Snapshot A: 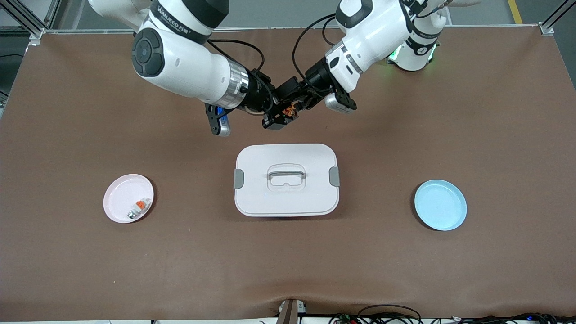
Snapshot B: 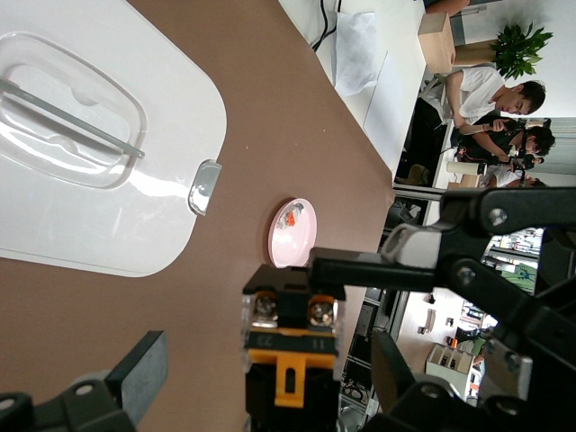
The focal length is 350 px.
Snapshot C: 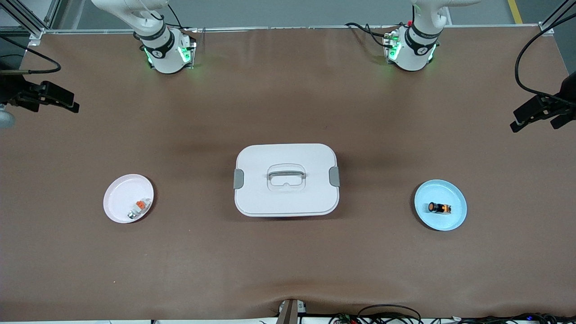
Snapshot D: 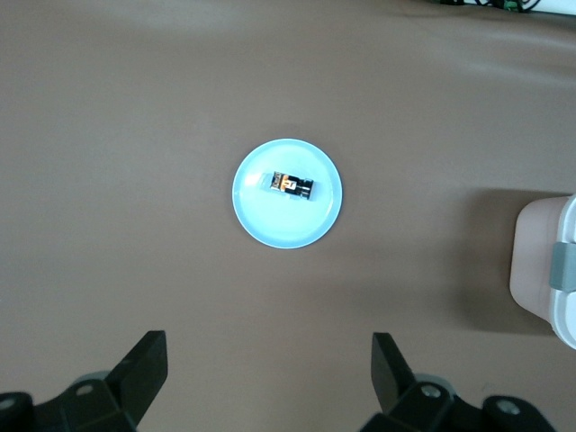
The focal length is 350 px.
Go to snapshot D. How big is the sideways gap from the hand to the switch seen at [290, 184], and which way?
Right 0.9 cm.
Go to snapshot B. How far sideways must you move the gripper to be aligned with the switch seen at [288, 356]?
Right 0.9 cm.
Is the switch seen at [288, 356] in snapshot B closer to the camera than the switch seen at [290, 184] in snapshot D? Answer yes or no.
Yes.
